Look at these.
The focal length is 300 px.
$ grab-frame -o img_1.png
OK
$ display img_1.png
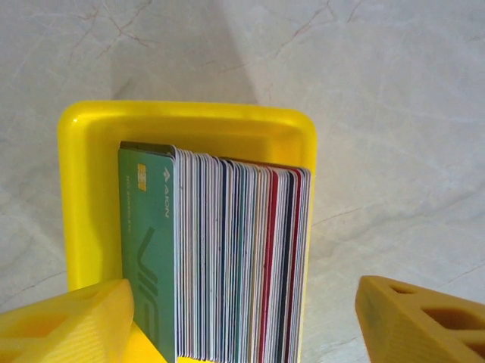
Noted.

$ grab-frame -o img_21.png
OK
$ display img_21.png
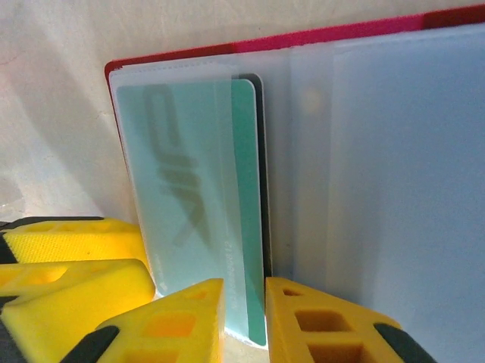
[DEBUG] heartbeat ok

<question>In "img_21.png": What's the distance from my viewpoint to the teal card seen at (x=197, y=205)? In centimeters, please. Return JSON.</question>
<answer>{"result_cm": 9.4}</answer>
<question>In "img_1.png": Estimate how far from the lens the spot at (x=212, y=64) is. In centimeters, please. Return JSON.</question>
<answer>{"result_cm": 14.1}</answer>
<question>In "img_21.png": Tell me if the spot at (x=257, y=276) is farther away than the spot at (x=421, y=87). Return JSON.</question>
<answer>{"result": true}</answer>
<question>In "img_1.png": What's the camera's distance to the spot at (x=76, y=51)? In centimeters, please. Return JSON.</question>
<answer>{"result_cm": 13.7}</answer>
